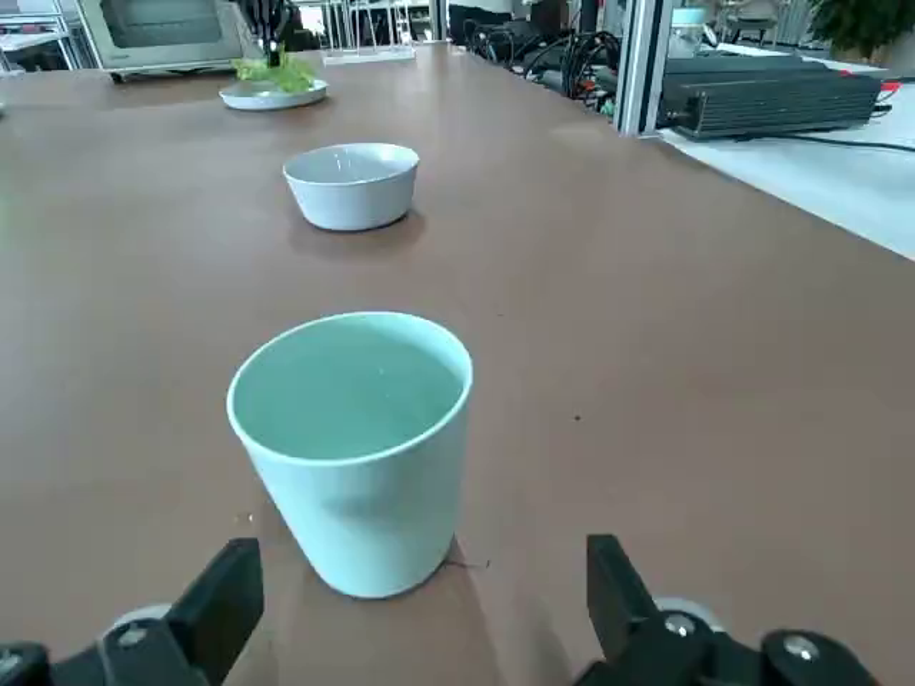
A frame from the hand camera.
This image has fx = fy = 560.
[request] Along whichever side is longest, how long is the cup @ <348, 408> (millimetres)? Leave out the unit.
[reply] 99
